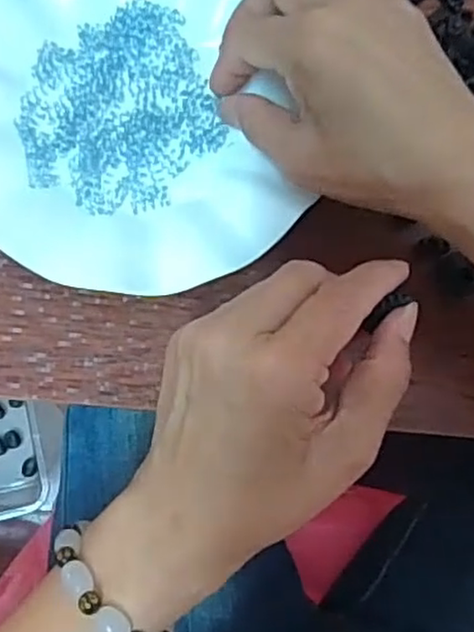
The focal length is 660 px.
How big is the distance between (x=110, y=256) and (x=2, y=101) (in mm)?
91

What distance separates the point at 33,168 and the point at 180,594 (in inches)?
7.67

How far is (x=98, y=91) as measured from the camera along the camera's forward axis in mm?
317

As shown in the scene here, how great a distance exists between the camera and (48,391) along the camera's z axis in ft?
0.995

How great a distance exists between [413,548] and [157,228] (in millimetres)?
304

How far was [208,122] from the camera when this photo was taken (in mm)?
323

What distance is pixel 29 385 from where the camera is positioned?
11.87 inches

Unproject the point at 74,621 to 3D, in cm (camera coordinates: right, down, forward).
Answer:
(-5.8, 10.8, 23.4)

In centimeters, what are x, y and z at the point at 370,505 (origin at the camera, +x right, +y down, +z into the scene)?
(11.0, 15.6, 55.3)

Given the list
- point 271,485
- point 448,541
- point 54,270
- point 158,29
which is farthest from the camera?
point 448,541

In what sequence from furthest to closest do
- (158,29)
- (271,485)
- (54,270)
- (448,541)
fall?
(448,541) > (158,29) > (54,270) > (271,485)

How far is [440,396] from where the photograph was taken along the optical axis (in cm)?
33.9

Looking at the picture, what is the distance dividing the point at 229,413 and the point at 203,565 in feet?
0.198

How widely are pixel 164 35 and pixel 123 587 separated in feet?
0.829

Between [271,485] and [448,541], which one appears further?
[448,541]

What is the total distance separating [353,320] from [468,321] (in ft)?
0.427

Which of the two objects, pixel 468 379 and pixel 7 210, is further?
pixel 468 379

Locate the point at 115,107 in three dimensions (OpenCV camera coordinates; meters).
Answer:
(-0.059, -0.101, 0.317)

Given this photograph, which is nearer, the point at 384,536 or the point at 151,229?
the point at 151,229

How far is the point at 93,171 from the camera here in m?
0.309

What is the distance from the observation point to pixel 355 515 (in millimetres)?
551

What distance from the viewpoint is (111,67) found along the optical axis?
32.0 centimetres

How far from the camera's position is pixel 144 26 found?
0.324 meters
